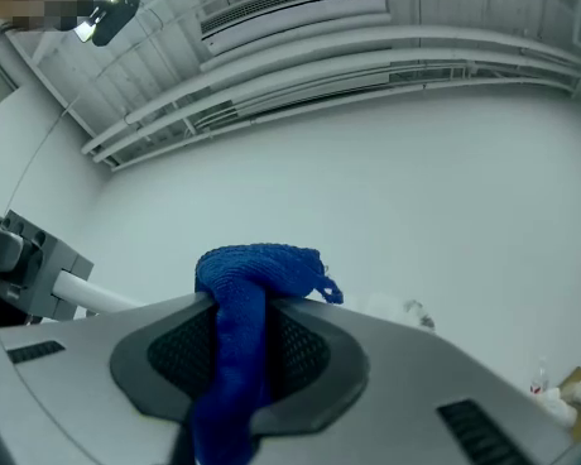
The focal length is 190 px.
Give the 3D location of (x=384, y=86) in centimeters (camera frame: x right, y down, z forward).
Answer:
(78.1, -106.1, 117.6)

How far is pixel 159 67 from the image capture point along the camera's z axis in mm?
1003

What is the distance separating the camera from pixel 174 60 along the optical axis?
3.291 ft

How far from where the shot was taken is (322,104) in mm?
1175

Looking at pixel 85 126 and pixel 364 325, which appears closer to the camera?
pixel 364 325

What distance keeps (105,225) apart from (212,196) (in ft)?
3.949

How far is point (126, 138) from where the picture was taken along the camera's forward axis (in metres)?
1.235

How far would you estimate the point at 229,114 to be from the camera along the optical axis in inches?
52.50

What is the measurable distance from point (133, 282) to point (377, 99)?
2175 mm

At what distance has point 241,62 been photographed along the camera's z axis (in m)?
0.892

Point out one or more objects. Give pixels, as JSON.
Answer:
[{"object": "cloth", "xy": [240, 351]}, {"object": "handle", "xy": [95, 295]}]

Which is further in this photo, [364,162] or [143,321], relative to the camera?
[364,162]

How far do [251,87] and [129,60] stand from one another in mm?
1222

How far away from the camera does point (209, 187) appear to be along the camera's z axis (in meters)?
1.172

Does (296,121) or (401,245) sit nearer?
(401,245)

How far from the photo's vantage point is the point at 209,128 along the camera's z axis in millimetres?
1400

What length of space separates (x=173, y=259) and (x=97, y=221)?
1.288 meters

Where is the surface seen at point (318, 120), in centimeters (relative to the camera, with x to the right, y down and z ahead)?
(23.8, -80.5, 126.5)
